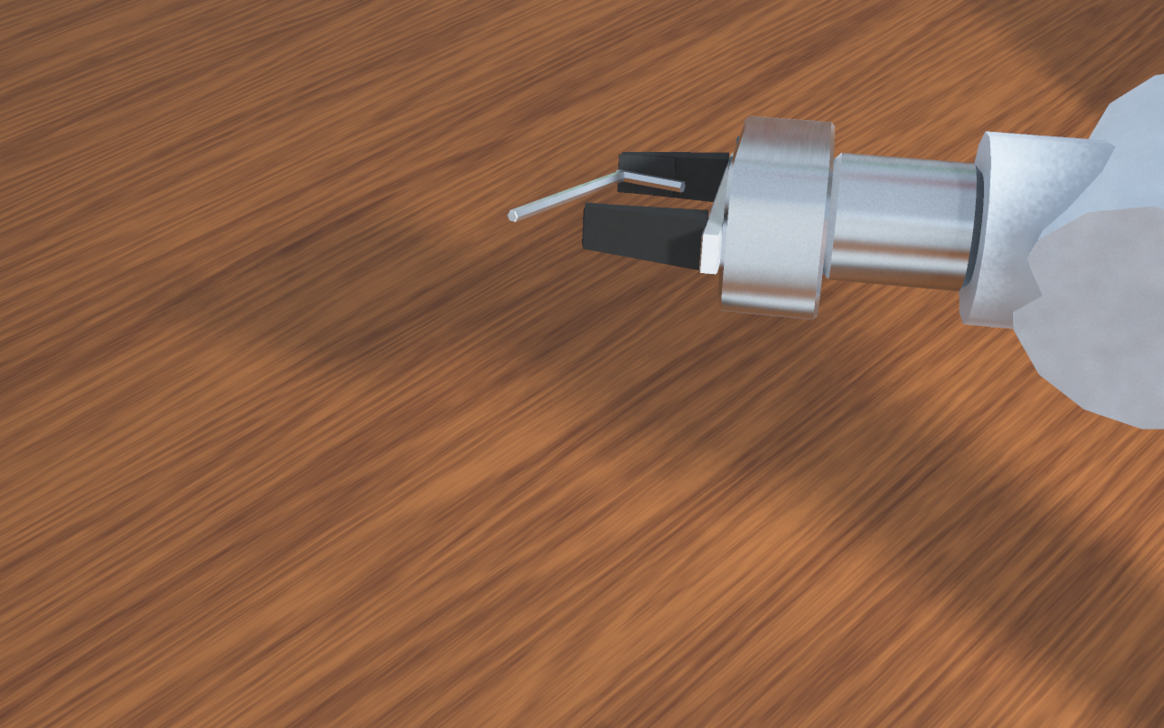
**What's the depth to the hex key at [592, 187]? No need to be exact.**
524 millimeters

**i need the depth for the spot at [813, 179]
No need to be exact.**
453 millimeters

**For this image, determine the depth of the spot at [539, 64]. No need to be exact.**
1024 millimeters

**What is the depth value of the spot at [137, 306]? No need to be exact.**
817 millimeters

